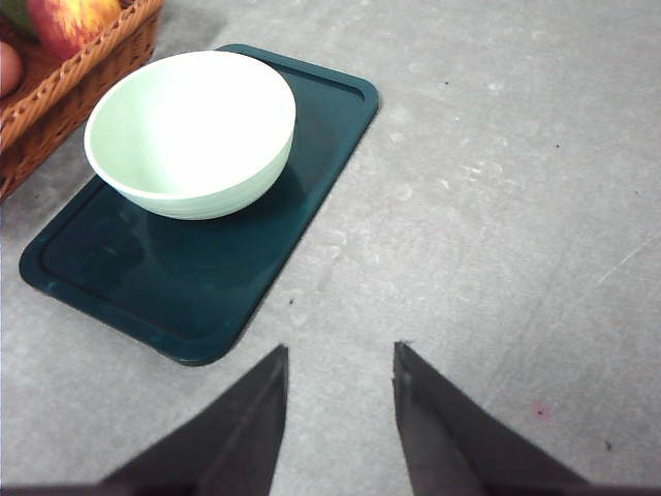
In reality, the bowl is 13.2 centimetres wide.
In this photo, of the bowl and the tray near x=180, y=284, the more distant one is the bowl.
